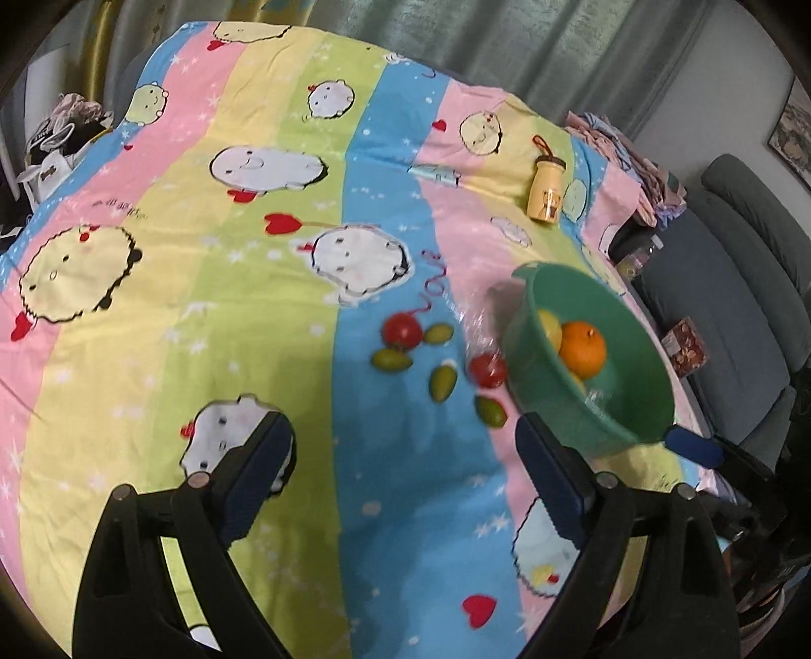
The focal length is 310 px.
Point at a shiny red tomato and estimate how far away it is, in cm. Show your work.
Position in the image: (488, 369)
Edges: (481, 354), (497, 387)
Size in the image = √((497 - 481)² + (387 - 354)²) = 37 px
Physical size ≈ 3.0 cm
Depth = focal length × physical size / size in the image = 310 × 3.0 / 37 = 25.1 cm
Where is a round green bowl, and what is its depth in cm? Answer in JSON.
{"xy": [632, 410], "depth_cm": 27.5}
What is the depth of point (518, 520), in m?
0.181
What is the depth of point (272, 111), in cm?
37.4
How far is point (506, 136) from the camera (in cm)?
49.7
